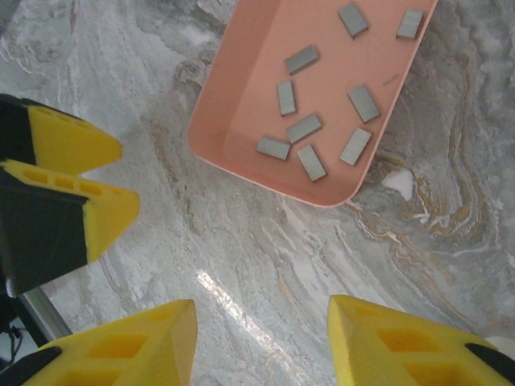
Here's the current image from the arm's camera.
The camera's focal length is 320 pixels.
**Determine whether the staple near (360, 138) is within 10 centimeters of the end-effector fingertips. Return a boolean.**
false

